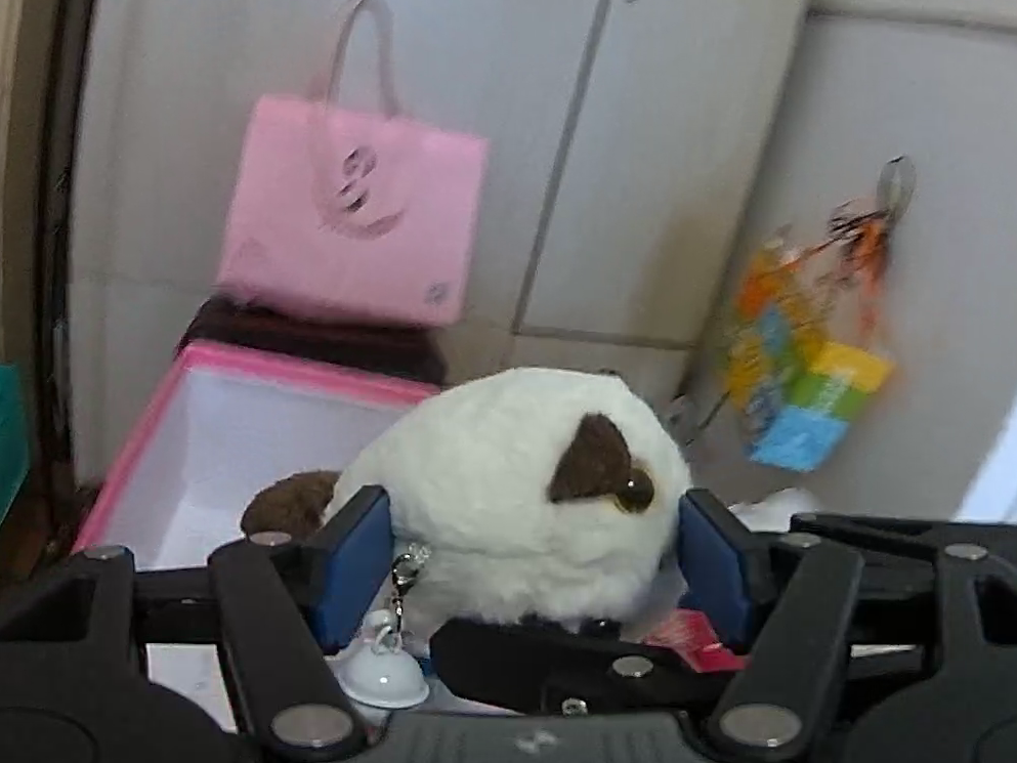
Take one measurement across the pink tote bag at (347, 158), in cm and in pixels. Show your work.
True size ≈ 32.0 cm
Edges: (244, 138), (481, 184)
Size in the image = √((481 − 244)² + (184 − 138)²) = 241 px
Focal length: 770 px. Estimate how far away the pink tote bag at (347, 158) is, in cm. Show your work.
Distance from the camera = focal length × true size ÷ size in the image = 770 × 32.0 ÷ 241 = 102.2 cm
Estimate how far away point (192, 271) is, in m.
1.04
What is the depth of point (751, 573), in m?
0.11
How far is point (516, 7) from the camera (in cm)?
102.7
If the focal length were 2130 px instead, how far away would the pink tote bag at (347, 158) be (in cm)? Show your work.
Distance from the camera = focal length × true size ÷ size in the image = 2130 × 32.0 ÷ 241 = 282.8 cm
